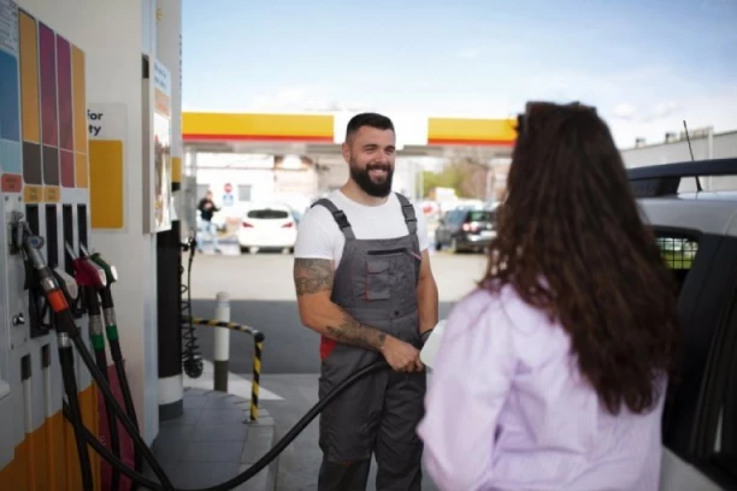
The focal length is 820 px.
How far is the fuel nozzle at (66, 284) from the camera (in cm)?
320.1
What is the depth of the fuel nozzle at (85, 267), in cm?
354.9
